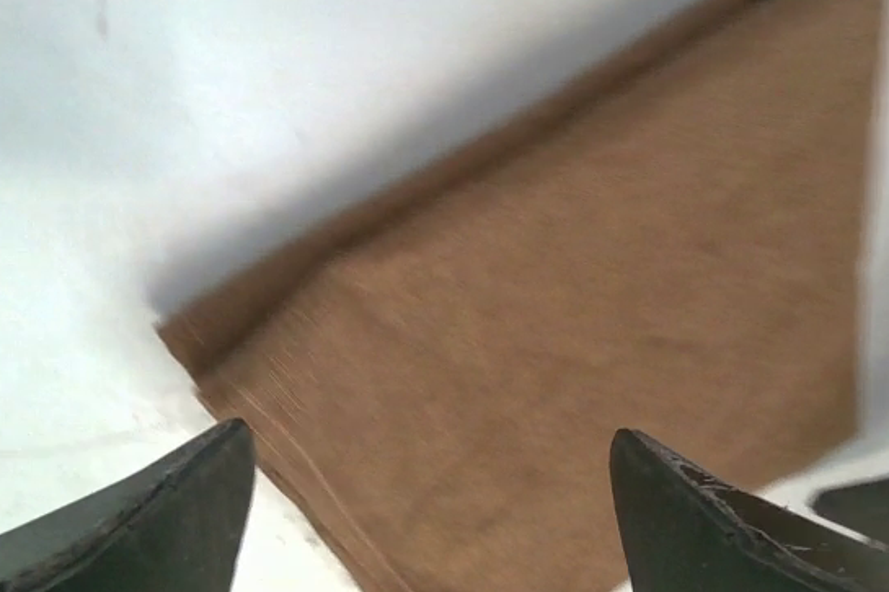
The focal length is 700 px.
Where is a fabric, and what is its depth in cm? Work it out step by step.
Location: (588, 284)
Edge pixels: (311, 517), (865, 167)
Size in pixels = sqrt((865 - 311)^2 + (517 - 167)^2) = 655 px
Actual size ≈ 24.4 cm
Depth = focal length * actual size / size in pixels = 700 * 24.4 / 655 = 26.1 cm
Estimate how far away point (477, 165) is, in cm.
19.9
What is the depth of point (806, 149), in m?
0.248
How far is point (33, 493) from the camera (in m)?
0.196
